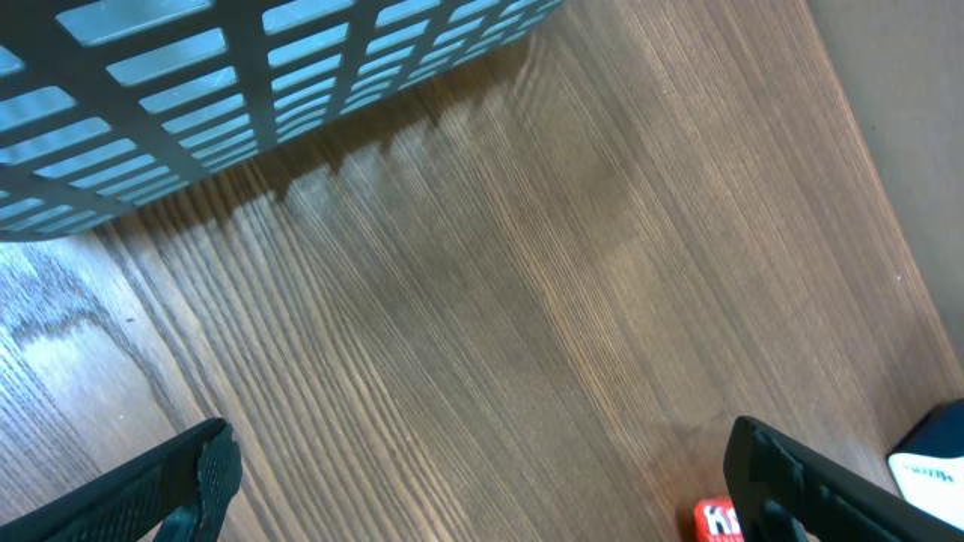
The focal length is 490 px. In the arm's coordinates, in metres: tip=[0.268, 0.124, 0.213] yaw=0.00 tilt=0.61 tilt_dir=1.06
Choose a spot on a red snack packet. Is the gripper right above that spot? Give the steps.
Red snack packet: pixel (714, 514)
Going straight down, the gripper lands at: (365, 348)
Gap right in the image ≈ 0.252 m
Gap up in the image ≈ -0.127 m
Image right, in the arm's axes = (cos(yaw), sin(yaw)) = (cos(0.00), sin(0.00)) = (1.000, 0.000)
Image up, in the arm's axes = (-sin(yaw), cos(yaw)) = (0.000, 1.000)
Move = gap right · image right + gap up · image up = 0.252 · (1.000, 0.000) + (-0.127) · (0.000, 1.000) = (0.252, -0.127) m
Target = tip + move = (0.268, 0.124) + (0.252, -0.127) = (0.520, -0.003) m
Distance to move = √(0.252² + (-0.127)²) = 0.282 m
Lined up (within 0.02 m)? 0.282 ≥ 0.02, so no
